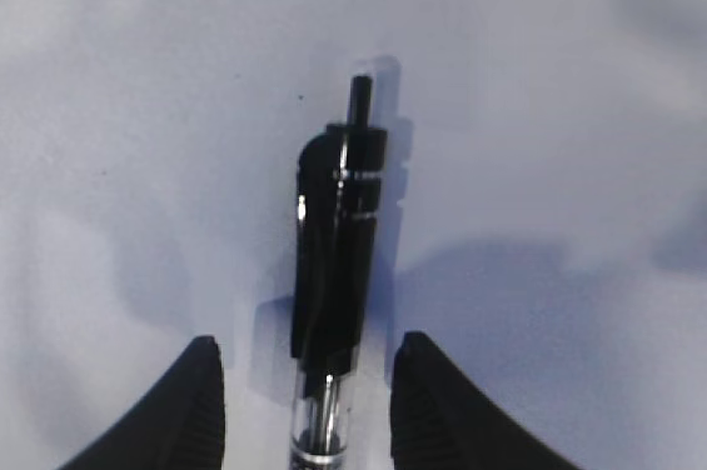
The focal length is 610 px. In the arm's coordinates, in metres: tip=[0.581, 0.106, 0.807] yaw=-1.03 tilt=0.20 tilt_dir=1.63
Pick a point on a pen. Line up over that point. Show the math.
Pen: at (340, 165)
Going straight down, the gripper lands at: (302, 351)
Gap right in the picture ≈ 0.007 m
Gap up in the picture ≈ 0.039 m
Picture right, in the arm's axes = (cos(yaw), sin(yaw)) = (cos(-1.03), sin(-1.03)) = (0.515, -0.857)
Picture up, in the arm's axes = (-sin(yaw), cos(yaw)) = (0.857, 0.515)
Move = gap right * picture right + gap up * picture up = 0.007 * (0.515, -0.857) + 0.039 * (0.857, 0.515) = (0.037, 0.014) m
Goal = tip + move = (0.581, 0.106) + (0.037, 0.014) = (0.618, 0.120) m
Distance to move = sqrt(0.037^2 + 0.014^2) = 0.040 m
Lined up to begin with (within 0.02 m)? 0.040 >= 0.02, so no
